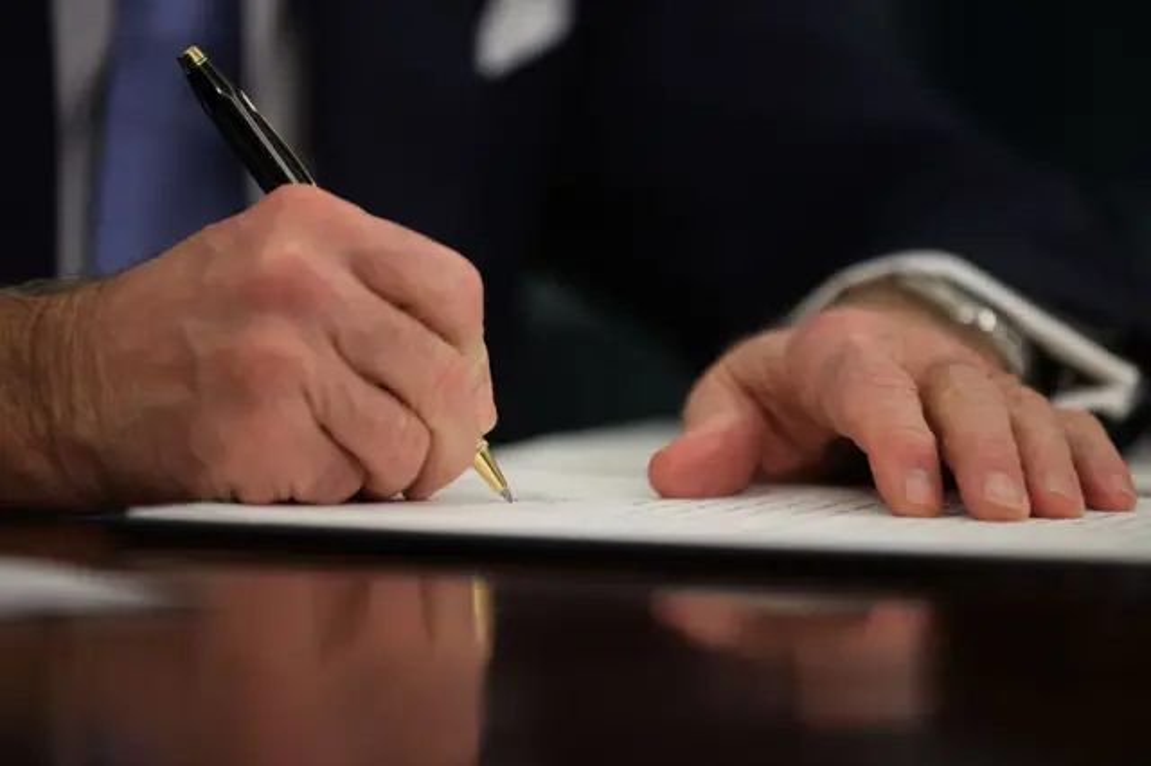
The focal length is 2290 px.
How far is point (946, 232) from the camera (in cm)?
74.9
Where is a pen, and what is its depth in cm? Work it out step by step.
Pixel: (276, 175)
Edge pixels: (189, 49), (509, 498)
Apparent span = sqrt((509 - 189)^2 + (498 - 49)^2) = 551 px
Actual span: about 13.0 cm
Distance from the camera = focal length * actual span / apparent span = 2290 * 13.0 / 551 = 54.0 cm
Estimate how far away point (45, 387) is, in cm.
51.7
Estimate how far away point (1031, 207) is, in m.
0.790
